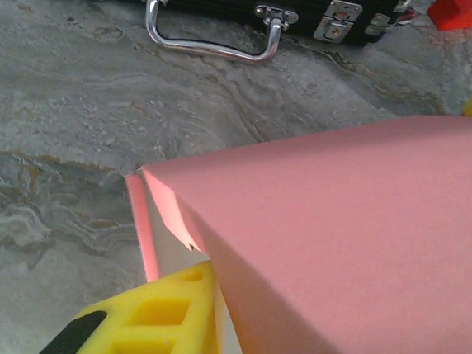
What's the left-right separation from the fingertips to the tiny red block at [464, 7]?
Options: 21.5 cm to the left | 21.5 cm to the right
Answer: 21.5 cm to the right
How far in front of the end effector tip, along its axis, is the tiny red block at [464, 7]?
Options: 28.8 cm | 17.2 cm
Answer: 28.8 cm
